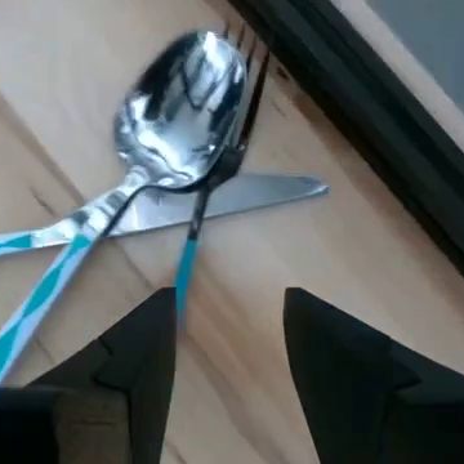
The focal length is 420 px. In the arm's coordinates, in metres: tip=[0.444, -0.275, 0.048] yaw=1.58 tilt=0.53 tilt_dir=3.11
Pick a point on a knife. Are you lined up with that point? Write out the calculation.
Knife: at (258, 193)
Going straight down, the gripper lands at: (220, 303)
Offset right in the picture: about 0.013 m
Offset up in the picture: about 0.039 m
Picture right, in the arm's axes = (cos(yaw), sin(yaw)) = (cos(1.58), sin(1.58)) = (-0.009, 1.000)
Picture up, in the arm's axes = (-sin(yaw), cos(yaw)) = (-1.000, -0.009)
Move = offset right * picture right + offset up * picture up = 0.013 * (-0.009, 1.000) + 0.039 * (-1.000, -0.009) = (-0.039, 0.013) m
Target = tip + move = (0.444, -0.275) + (-0.039, 0.013) = (0.405, -0.262) m
Distance to move = sqrt((-0.039)^2 + 0.013^2) = 0.041 m
Lined up (within 0.02 m)? 0.041 >= 0.02, so no
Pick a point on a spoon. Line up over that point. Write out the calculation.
Spoon: at (177, 90)
Going straight down, the gripper lands at: (220, 303)
Offset right in the picture: about -0.016 m
Offset up in the picture: about 0.068 m
Picture right, in the arm's axes = (cos(yaw), sin(yaw)) = (cos(1.58), sin(1.58)) = (-0.009, 1.000)
Picture up, in the arm's axes = (-sin(yaw), cos(yaw)) = (-1.000, -0.009)
Move = offset right * picture right + offset up * picture up = -0.016 * (-0.009, 1.000) + 0.068 * (-1.000, -0.009) = (-0.068, -0.017) m
Target = tip + move = (0.444, -0.275) + (-0.068, -0.017) = (0.376, -0.292) m
Distance to move = sqrt((-0.068)^2 + (-0.017)^2) = 0.070 m
Already lined up (within 0.02 m)? 0.070 >= 0.02, so no
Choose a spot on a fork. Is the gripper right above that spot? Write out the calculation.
Fork: at (230, 164)
Going straight down, the gripper lands at: (220, 303)
Offset right in the picture: about 0.002 m
Offset up in the picture: about 0.049 m
Picture right, in the arm's axes = (cos(yaw), sin(yaw)) = (cos(1.58), sin(1.58)) = (-0.009, 1.000)
Picture up, in the arm's axes = (-sin(yaw), cos(yaw)) = (-1.000, -0.009)
Move = offset right * picture right + offset up * picture up = 0.002 * (-0.009, 1.000) + 0.049 * (-1.000, -0.009) = (-0.049, 0.002) m
Target = tip + move = (0.444, -0.275) + (-0.049, 0.002) = (0.395, -0.273) m
Distance to move = sqrt((-0.049)^2 + 0.002^2) = 0.049 m
Lined up (within 0.02 m)? 0.049 >= 0.02, so no
